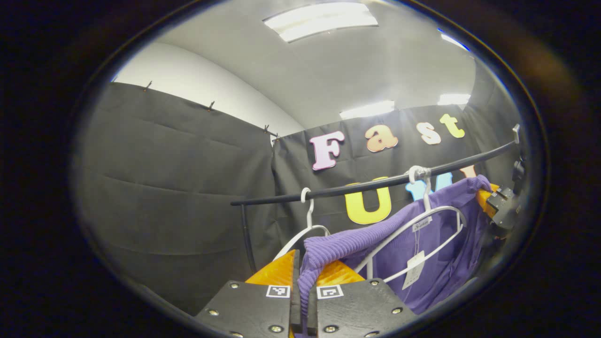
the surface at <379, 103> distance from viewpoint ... 2288 millimeters
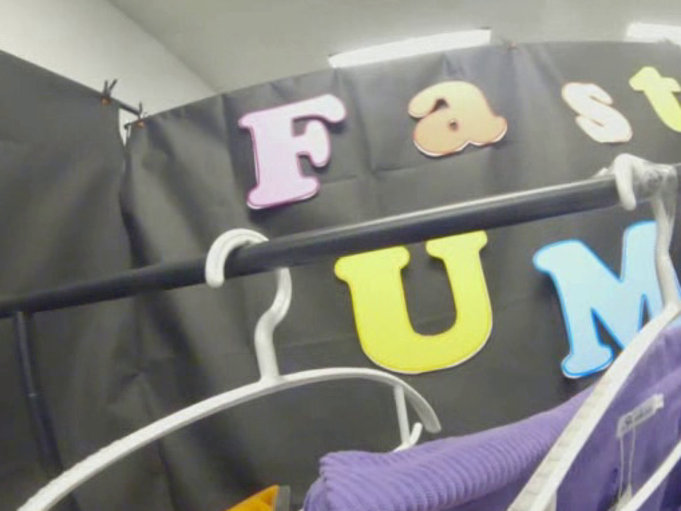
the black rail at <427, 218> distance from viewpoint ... 203 millimeters
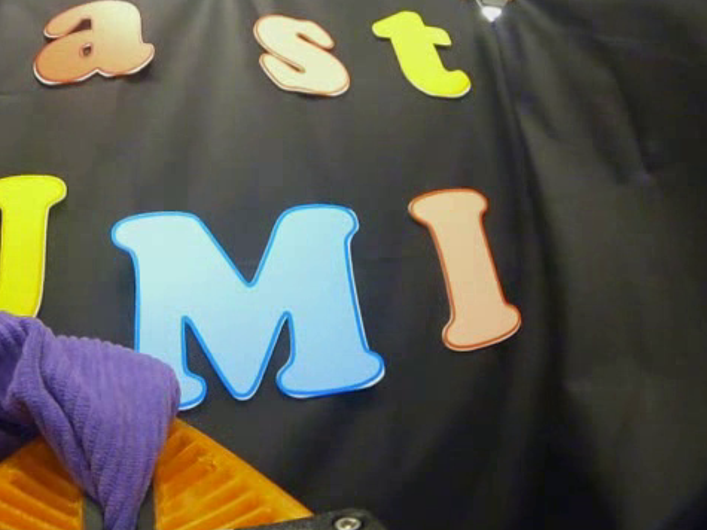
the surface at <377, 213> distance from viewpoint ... 743 millimeters
